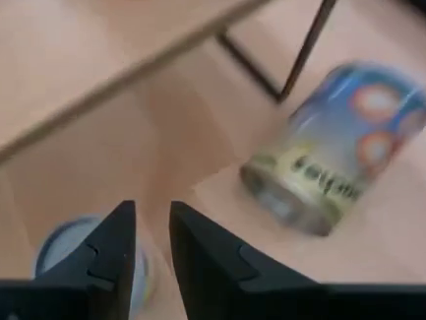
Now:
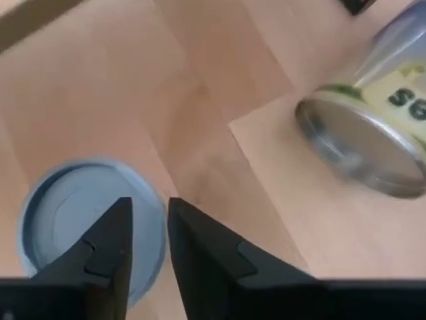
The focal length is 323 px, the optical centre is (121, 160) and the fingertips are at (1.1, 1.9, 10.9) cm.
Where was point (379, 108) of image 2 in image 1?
[287, 172]
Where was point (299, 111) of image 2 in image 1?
[243, 174]
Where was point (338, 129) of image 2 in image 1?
[272, 187]
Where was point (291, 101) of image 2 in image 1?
[236, 168]
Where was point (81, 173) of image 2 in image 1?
[76, 228]
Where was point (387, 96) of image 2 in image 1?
[291, 164]
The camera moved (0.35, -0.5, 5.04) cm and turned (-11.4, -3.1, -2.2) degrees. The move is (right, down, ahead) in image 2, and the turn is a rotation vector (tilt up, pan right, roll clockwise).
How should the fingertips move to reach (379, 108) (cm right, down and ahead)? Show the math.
Match in image 1: (287, 172)
Lens distortion: small
Without the rotation = (287, 172) rotated by (11.4, 3.1, 2.2) degrees = (312, 114)
Parallax in x = 312 − 379 = -67 px
Pixels from centre = 312 − 121 = 191 px
Depth = (focal length × move right − pixels from centre × move ahead) ÷ parallax = (323 × 0.35 − 191 × 5.04) ÷ (-67) = (113.05 − 962.64) ÷ (-67) = -849.59 ÷ (-67) = 12.7 cm
Right of the camera ≈ 10.3 cm
Down from the camera ≈ -2.1 cm
Offset = (right, down, depth) − fingertips = (10.3, -2.1, 12.7) − (1.1, 1.9, 10.9) = (9.2, -4.0, 1.8) cm
If I closed now, would that point be between the fingertips? no
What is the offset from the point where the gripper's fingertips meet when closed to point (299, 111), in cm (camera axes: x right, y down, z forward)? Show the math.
Match in image 1: (243, 174)
Lens distortion: small
Without the rotation = (243, 174) rotated by (11.4, 3.1, 2.2) degrees = (265, 114)
Parallax in x = 265 − 299 = -34 px
Pixels from centre = 265 − 121 = 144 px
Depth = (focal length × move right − pixels from centre × move ahead) ÷ parallax = (323 × 0.35 − 144 × 5.04) ÷ (-34) = (113.05 − 725.76) ÷ (-34) = -612.71 ÷ (-34) = 18.0 cm
Right of the camera = (x − centre x) × depth ÷ focal length = (299 − 121) × 18.0 ÷ 323 = 9.9 cm
Down from the camera = (y − centre y) × depth ÷ focal length = (111 − 160) × 18.0 ÷ 323 = -2.7 cm
Offset = (right, down, depth) − fingertips = (9.9, -2.7, 18.0) − (1.1, 1.9, 10.9) = (8.8, -4.6, 7.1) cm
If I closed now, would that point be between the fingertips? no
